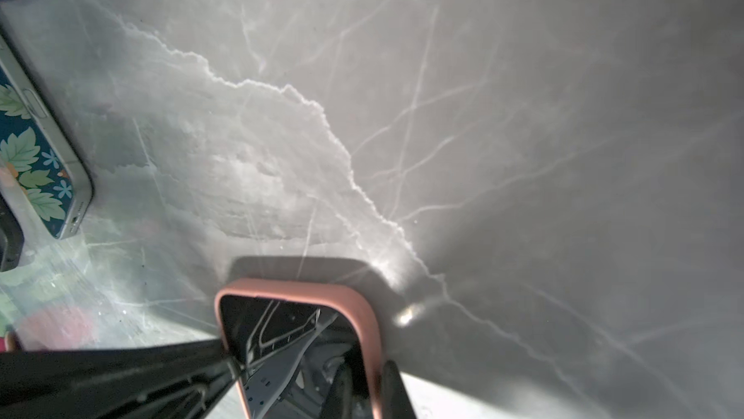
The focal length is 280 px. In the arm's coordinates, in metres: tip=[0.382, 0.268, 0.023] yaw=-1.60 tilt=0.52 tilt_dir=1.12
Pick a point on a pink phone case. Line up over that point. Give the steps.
Pink phone case: pixel (336, 297)
Spot straight below the gripper: (361, 374)
Error right in the picture ≈ -0.011 m
Error up in the picture ≈ 0.024 m
Picture right, in the arm's axes = (cos(yaw), sin(yaw)) = (cos(-1.60), sin(-1.60)) = (-0.029, -1.000)
Picture up, in the arm's axes = (-sin(yaw), cos(yaw)) = (1.000, -0.029)
Move = error right * picture right + error up * picture up = -0.011 * (-0.029, -1.000) + 0.024 * (1.000, -0.029) = (0.024, 0.010) m
Goal = tip + move = (0.382, 0.268) + (0.024, 0.010) = (0.406, 0.278) m
Length of the move = sqrt(0.024^2 + 0.010^2) = 0.026 m
Lined up before the move (within 0.02 m)? 0.026 >= 0.02, so no
